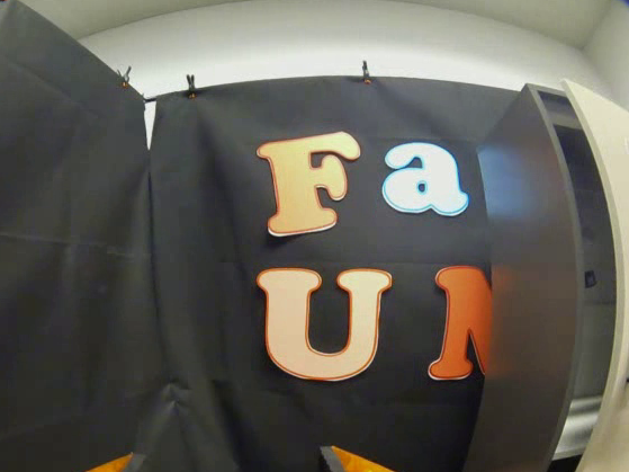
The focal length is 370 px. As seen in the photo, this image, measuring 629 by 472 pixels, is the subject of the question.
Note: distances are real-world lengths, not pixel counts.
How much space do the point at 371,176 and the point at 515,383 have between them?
2.290 ft

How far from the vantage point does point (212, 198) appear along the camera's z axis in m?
1.048

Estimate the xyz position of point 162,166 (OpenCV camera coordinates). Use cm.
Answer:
(-45.5, -26.0, 103.0)

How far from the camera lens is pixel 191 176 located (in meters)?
1.048

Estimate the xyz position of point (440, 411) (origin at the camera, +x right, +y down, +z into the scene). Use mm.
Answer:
(367, 503, 821)

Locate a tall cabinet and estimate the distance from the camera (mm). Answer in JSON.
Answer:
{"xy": [531, 301], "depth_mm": 567}

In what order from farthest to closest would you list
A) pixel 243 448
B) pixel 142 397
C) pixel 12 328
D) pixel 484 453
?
pixel 243 448, pixel 142 397, pixel 484 453, pixel 12 328

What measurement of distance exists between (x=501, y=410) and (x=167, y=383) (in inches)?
34.54

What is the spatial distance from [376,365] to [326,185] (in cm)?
56.6

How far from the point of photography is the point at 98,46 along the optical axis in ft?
5.712

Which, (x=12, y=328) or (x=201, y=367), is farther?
(x=201, y=367)

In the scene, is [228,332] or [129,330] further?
[228,332]

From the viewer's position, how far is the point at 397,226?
3.142 ft

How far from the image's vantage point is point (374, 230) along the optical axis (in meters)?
0.963

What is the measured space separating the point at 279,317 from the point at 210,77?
40.87 inches

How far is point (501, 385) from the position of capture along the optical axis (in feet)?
2.080

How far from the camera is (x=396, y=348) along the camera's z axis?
875 mm

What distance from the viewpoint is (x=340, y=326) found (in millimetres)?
907
